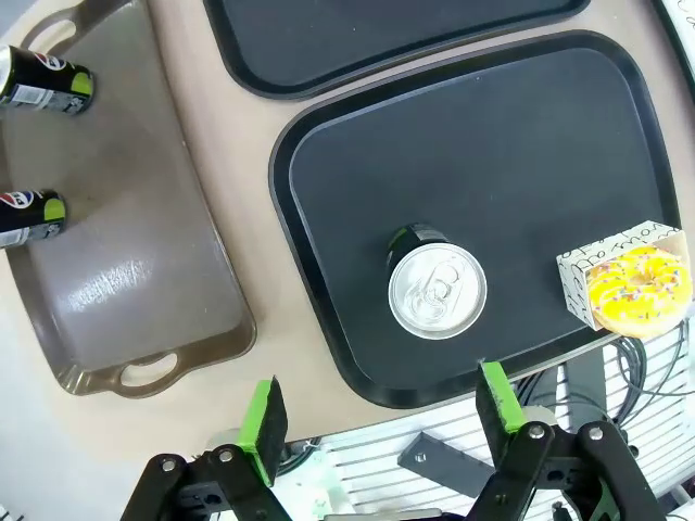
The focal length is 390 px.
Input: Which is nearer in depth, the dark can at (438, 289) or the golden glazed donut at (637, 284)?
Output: Should be the dark can.
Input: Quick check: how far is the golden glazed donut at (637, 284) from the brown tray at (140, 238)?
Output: I'd say 42.1 cm.
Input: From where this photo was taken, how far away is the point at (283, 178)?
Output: Somewhere near 30.7 cm.
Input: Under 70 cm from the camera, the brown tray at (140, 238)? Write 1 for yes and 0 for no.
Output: 1
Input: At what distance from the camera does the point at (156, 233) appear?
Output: 33.0 cm from the camera.
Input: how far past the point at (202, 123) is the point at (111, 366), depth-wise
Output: Just about 6.3 cm.
